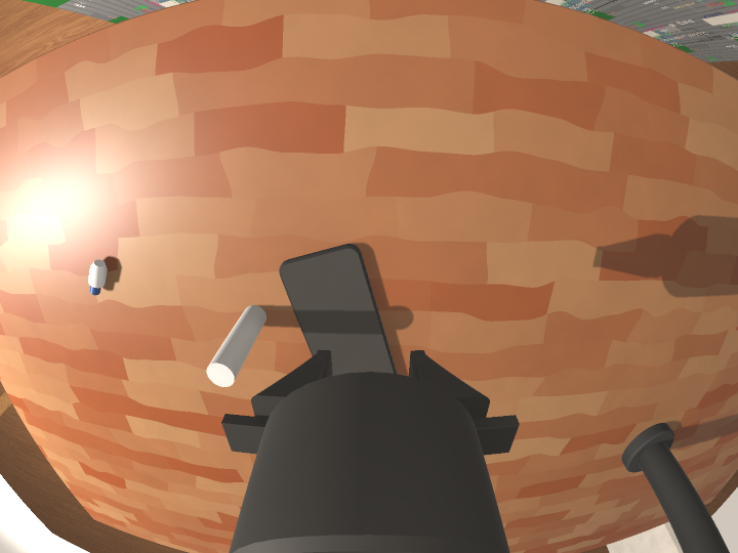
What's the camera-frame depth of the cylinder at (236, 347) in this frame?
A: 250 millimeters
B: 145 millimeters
A
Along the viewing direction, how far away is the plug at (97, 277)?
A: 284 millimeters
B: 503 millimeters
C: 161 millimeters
A
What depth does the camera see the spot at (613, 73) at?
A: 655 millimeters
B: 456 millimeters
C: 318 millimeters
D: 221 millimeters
D
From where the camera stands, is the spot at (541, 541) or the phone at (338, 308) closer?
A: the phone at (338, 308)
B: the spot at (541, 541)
A
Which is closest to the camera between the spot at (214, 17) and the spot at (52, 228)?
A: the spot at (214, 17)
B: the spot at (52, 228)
A
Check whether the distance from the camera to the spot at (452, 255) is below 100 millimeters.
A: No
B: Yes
A
